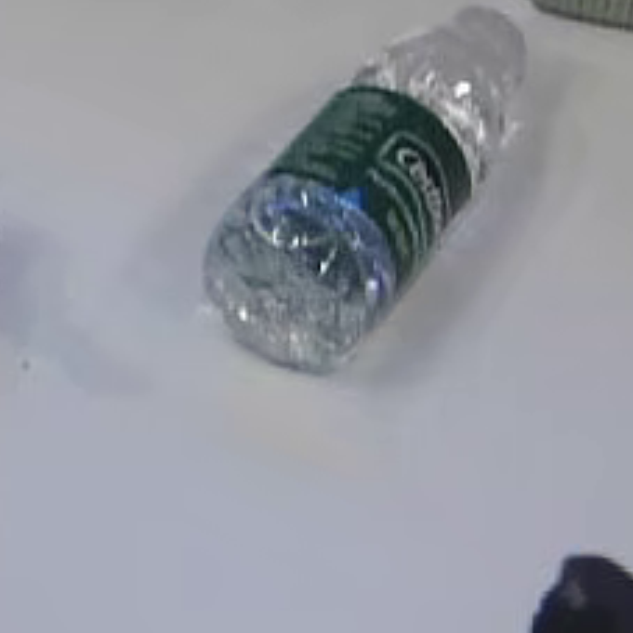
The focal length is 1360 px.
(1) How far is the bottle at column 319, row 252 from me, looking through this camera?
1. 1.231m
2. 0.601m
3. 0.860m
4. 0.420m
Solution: 4
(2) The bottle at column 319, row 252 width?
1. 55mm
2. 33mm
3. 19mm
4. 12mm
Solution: 1
